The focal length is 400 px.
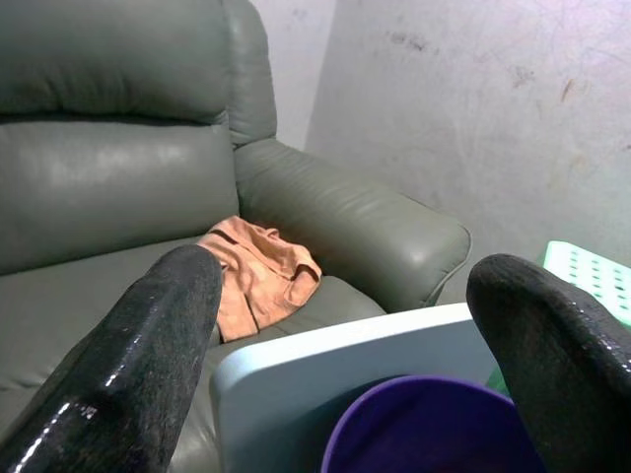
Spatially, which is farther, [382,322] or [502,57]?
[502,57]

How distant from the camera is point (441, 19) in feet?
3.498

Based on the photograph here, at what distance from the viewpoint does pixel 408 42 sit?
1.139 meters

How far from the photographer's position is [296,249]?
2.602 ft

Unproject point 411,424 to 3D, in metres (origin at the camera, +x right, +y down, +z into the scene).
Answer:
(0.099, 0.204, 0.429)

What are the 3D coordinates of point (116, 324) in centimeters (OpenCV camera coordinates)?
(-3.3, 1.4, 6.4)

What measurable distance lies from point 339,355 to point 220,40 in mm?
780

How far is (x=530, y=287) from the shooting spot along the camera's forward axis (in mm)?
80

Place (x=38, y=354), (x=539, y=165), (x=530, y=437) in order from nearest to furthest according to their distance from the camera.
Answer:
(x=530, y=437), (x=38, y=354), (x=539, y=165)

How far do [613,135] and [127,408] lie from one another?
3.458 feet

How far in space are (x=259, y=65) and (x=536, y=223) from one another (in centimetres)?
78.2

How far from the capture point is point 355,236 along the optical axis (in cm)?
80.2

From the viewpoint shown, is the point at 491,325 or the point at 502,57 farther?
the point at 502,57

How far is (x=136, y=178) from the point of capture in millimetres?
784

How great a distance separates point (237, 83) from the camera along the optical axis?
0.933 m

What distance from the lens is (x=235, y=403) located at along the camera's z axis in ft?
1.061

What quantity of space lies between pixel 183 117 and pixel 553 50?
83.7 cm

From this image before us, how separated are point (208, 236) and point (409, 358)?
1.696 feet

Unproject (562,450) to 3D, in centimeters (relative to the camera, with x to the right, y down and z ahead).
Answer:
(4.2, 3.8, 7.0)

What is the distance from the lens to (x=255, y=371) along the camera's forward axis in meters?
0.318

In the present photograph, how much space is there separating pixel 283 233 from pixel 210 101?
0.328 metres

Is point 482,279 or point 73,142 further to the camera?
point 73,142

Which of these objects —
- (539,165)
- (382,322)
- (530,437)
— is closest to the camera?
(530,437)
